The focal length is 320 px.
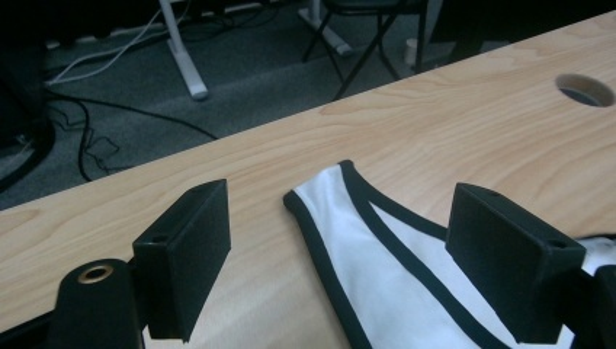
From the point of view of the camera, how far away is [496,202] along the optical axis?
0.083 metres

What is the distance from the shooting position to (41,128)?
1176 millimetres

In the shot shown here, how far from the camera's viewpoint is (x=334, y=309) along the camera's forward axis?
158 millimetres

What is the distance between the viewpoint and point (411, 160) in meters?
0.224

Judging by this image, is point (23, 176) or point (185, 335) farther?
point (23, 176)

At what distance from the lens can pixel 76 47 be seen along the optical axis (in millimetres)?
1585

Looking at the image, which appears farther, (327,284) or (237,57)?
(237,57)

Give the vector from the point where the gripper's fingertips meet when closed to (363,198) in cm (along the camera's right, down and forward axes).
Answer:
(2.5, 0.7, 8.2)

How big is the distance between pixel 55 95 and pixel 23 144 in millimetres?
301

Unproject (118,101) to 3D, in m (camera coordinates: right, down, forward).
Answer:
(-0.814, -0.317, 1.344)

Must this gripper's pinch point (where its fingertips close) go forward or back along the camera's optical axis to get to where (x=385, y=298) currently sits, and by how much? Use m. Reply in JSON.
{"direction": "forward", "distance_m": 0.045}

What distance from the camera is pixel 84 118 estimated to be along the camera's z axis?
1.272 m

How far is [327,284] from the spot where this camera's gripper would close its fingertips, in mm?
69

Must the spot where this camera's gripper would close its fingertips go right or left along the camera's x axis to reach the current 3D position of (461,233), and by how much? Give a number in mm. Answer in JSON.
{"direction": "right", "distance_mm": 35}

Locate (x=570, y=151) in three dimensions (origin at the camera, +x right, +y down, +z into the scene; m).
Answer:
(0.196, -0.017, 0.234)

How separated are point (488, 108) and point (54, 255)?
1.057ft

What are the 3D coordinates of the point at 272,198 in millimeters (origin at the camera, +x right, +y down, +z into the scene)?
(-23, 15, 201)

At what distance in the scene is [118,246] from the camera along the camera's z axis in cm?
17.7

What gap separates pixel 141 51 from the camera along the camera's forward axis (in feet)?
5.171

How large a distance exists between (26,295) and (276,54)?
1.572 meters

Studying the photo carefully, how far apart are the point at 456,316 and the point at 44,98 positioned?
1702 millimetres

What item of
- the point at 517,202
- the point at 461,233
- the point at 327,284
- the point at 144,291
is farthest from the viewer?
the point at 517,202

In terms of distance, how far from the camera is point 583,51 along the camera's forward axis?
32.6 centimetres

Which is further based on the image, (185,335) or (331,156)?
(331,156)

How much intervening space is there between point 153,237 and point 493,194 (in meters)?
0.088

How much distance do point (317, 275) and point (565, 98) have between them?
275 mm

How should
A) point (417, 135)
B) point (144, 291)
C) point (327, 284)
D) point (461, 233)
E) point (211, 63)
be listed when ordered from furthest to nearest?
point (211, 63) > point (417, 135) > point (327, 284) > point (461, 233) > point (144, 291)
